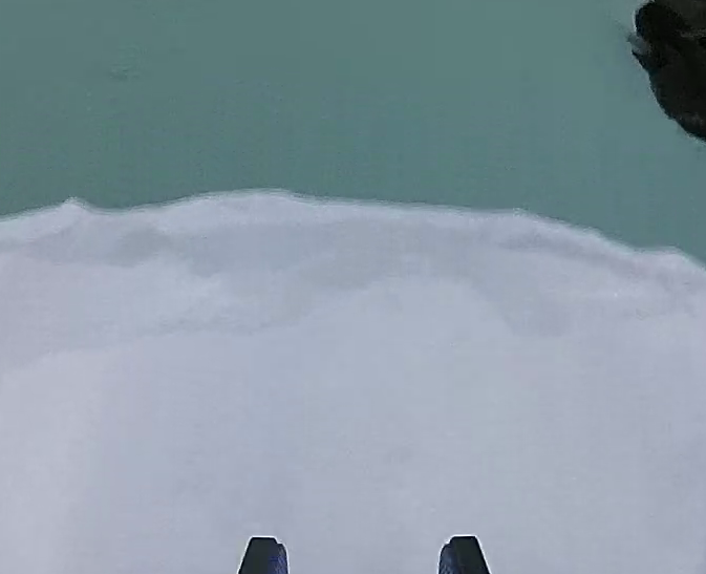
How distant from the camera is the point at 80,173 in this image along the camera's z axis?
26.5cm

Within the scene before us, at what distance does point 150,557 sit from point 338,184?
0.207 meters

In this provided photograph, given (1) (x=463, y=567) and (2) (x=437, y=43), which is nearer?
(1) (x=463, y=567)

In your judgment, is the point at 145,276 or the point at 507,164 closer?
the point at 145,276

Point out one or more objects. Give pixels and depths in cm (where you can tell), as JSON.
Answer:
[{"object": "large white garment", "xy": [202, 434]}, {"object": "green bed", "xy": [183, 47], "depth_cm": 38.1}]

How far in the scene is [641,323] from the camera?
0.717 feet

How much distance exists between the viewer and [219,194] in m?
0.260

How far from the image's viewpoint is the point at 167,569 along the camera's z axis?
0.414 feet

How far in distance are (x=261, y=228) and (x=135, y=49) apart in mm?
200

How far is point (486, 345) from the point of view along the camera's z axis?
19.5 centimetres

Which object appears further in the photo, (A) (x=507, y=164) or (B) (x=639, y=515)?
(A) (x=507, y=164)

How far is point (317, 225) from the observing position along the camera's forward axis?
0.260 meters

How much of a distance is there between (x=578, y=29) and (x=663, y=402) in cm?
61.0

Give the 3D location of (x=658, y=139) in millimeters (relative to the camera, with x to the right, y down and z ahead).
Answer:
(247, -129, 481)

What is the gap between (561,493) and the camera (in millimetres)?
159

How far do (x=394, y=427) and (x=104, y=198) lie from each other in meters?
0.162

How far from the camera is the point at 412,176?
1.061 ft

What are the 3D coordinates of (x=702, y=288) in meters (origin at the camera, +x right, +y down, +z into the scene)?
(0.179, -0.005, 0.300)
